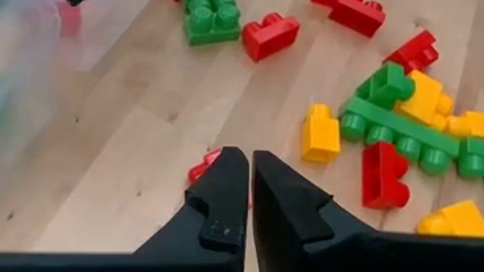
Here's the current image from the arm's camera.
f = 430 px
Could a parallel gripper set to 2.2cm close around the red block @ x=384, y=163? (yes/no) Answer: no
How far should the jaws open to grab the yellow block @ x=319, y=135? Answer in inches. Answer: 1.4
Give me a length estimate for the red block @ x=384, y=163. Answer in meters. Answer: 0.065
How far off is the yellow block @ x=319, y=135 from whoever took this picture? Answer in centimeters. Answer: 43.3
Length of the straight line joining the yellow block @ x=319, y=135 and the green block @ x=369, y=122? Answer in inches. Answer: 2.5
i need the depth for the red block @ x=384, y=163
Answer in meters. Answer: 0.429
